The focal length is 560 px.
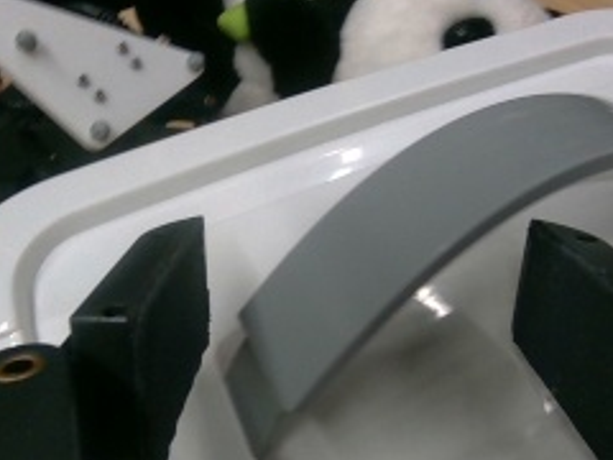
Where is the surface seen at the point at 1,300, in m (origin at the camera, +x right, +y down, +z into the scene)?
(-0.070, 0.016, 0.127)

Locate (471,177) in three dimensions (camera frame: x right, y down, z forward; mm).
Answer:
(29, -9, 96)

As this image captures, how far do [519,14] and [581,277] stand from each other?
0.222 metres

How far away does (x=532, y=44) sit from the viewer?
0.179 metres

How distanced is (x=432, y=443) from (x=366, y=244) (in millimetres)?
46

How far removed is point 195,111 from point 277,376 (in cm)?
20.5

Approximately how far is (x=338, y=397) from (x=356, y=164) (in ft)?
0.226

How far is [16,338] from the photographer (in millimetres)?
122

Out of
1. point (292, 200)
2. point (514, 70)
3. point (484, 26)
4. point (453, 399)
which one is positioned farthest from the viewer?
point (484, 26)

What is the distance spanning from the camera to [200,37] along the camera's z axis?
0.279m

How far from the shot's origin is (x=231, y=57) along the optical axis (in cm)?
28.4

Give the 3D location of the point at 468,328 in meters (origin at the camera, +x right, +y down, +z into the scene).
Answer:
(0.037, 0.022, 0.126)

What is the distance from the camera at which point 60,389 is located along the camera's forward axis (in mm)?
60

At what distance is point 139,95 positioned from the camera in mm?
207

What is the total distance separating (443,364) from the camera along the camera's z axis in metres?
0.122

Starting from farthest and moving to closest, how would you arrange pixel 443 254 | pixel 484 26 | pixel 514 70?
pixel 484 26, pixel 514 70, pixel 443 254

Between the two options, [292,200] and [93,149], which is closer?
[292,200]

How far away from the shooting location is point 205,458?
0.107 meters

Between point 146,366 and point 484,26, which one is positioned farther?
point 484,26

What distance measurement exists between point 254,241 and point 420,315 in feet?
0.153

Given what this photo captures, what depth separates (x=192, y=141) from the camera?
0.524 feet

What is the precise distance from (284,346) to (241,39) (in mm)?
211

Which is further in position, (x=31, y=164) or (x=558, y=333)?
(x=31, y=164)
